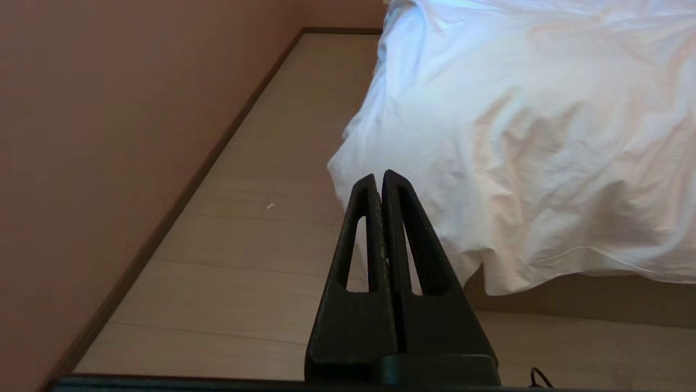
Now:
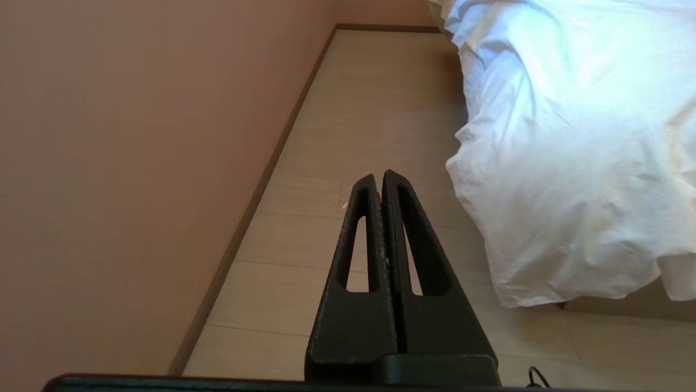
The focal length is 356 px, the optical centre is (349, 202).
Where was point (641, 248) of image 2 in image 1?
[453, 244]
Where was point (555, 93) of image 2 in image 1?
[399, 93]
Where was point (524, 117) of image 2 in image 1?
[376, 117]
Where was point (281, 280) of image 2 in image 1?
[191, 279]
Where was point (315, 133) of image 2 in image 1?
[258, 135]
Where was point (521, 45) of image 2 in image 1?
[392, 47]
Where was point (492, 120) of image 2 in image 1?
[360, 120]
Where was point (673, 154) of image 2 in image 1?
[479, 152]
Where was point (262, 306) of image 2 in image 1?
[167, 304]
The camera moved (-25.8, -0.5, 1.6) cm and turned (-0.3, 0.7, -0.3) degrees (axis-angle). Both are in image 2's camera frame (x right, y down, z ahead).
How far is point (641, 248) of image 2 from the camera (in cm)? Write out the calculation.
Match in image 1: (453, 244)
Lens distortion: small
Corrected for the turn = (453, 244) rotated by (0.3, -0.7, 0.3) degrees = (448, 242)
Disparity in x = 448 - 641 = -193 px
Pixels from centre = 448 - 349 = 99 px
Depth = (focal length * move right - pixels from centre * move ahead) / disparity = (356 * (-25.8) - 99 * 1.6) / (-193) = (-9184.8 - 158.4) / (-193) = -9343.2 / (-193) = 48.4 cm
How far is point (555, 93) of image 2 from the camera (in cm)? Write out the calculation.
Match in image 1: (399, 93)
Lens distortion: small
Corrected for the turn = (399, 93) rotated by (0.3, -0.7, 0.3) degrees = (395, 91)
Disparity in x = 395 - 555 = -160 px
Pixels from centre = 395 - 349 = 46 px
Depth = (focal length * move right - pixels from centre * move ahead) / disparity = (356 * (-25.8) - 46 * 1.6) / (-160) = (-9184.8 - 73.6) / (-160) = -9258.4 / (-160) = 57.9 cm
